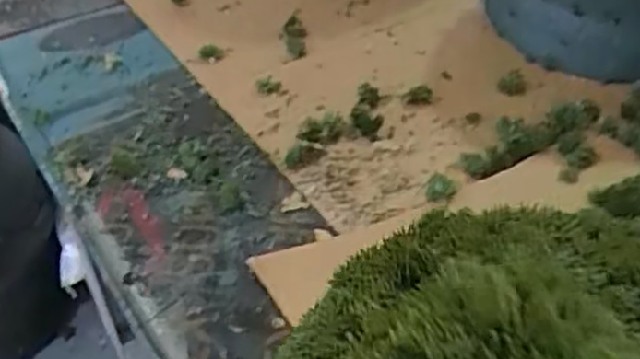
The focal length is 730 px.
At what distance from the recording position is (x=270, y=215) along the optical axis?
0.69m

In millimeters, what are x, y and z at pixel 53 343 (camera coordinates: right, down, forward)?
(-553, 341, 1523)

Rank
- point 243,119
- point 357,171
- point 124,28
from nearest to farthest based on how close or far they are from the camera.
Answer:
point 357,171
point 243,119
point 124,28

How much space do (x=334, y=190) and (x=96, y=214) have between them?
22.8 centimetres

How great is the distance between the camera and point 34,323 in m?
1.47

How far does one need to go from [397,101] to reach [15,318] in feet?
3.33

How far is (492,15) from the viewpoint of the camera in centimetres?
91.0

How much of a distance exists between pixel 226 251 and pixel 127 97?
30.2 cm

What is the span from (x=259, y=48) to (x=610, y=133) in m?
0.46

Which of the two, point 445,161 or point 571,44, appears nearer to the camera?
point 445,161

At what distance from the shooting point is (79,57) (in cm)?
97.6

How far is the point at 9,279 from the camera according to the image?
4.750ft

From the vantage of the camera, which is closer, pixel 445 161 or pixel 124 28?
pixel 445 161

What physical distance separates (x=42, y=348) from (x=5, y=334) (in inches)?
3.07

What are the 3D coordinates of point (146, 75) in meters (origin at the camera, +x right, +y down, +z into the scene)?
(-0.226, -0.135, 0.955)

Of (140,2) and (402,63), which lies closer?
(402,63)

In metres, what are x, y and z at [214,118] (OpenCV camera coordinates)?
(-0.120, -0.070, 0.834)

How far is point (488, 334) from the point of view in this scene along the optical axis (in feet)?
0.59

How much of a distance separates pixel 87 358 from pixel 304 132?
99.2 cm

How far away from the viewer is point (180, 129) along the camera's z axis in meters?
0.82

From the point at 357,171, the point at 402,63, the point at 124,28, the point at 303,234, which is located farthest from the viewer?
the point at 124,28

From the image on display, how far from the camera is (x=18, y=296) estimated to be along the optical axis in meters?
1.45

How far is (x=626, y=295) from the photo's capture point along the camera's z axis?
256 mm
